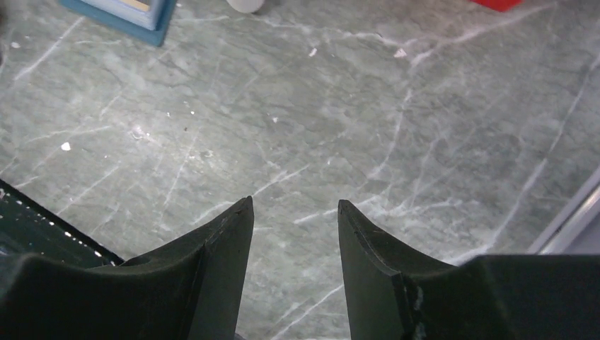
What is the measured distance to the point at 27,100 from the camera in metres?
0.30

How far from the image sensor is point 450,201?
277mm

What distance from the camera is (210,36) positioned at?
10.86 inches

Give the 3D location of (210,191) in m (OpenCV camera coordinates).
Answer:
(-0.093, 0.022, 0.299)

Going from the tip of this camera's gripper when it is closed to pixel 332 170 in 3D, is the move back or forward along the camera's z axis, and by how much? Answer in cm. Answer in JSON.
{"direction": "forward", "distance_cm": 13.4}

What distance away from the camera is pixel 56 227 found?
322 millimetres

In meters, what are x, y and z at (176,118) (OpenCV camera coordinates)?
(-0.123, -0.047, 0.291)

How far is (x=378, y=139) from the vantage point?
0.902ft

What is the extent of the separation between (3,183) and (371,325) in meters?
0.42

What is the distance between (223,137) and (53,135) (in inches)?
7.02

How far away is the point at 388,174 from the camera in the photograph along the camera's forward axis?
0.28 metres

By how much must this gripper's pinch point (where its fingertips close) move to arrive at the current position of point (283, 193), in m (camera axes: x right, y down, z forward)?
(-0.015, 0.005, 0.143)

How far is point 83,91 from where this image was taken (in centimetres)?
29.6

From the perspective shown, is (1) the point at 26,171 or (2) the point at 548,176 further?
(1) the point at 26,171

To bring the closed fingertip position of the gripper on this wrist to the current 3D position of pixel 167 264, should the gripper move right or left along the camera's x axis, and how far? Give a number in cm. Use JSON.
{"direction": "left", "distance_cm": 2.7}

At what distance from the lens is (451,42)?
257 mm

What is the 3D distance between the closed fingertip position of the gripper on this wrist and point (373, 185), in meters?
0.15

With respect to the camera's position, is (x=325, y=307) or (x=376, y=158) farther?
(x=325, y=307)

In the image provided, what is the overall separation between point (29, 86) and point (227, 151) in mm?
211

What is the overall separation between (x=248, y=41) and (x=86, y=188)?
0.730ft

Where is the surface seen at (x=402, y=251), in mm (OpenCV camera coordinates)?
(27, 23, 84)

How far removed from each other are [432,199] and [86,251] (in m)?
0.35

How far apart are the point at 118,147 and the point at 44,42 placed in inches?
4.78

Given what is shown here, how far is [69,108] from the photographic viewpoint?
301 mm

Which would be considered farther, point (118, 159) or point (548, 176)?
point (118, 159)
